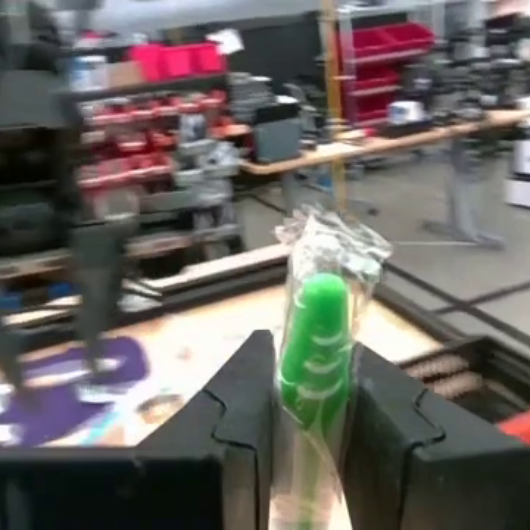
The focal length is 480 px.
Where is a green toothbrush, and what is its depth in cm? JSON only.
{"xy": [315, 355], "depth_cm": 7.9}
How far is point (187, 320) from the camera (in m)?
0.69
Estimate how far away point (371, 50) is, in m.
4.79
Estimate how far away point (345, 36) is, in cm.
477.0
